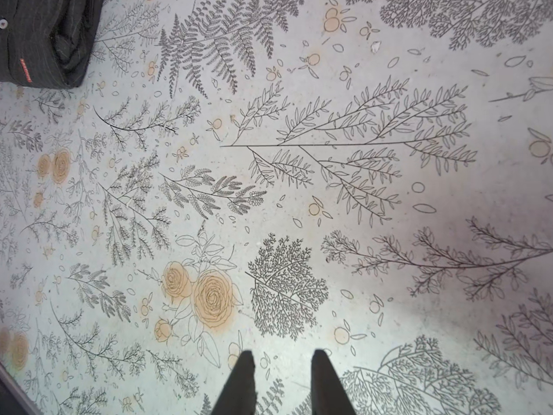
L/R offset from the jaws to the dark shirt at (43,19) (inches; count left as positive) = 10.1
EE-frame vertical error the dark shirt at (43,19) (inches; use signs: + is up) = 4.2
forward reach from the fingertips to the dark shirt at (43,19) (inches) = 12.3
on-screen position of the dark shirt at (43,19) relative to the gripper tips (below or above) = above
